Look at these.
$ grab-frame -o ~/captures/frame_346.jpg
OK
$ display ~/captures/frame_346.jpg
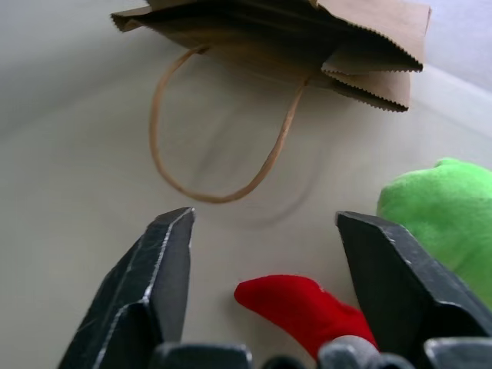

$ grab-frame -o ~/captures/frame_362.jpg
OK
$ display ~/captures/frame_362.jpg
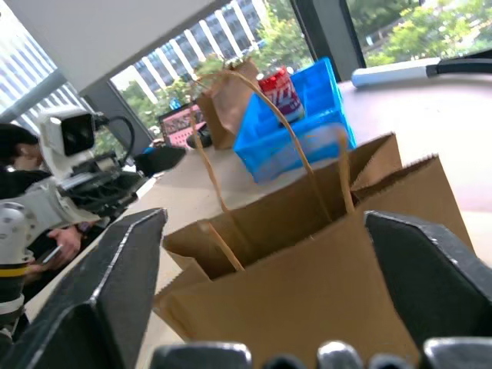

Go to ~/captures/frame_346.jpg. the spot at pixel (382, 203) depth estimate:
5.5 inches
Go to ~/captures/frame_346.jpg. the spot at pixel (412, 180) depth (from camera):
5.4 inches
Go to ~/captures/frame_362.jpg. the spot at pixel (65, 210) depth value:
11.7 inches
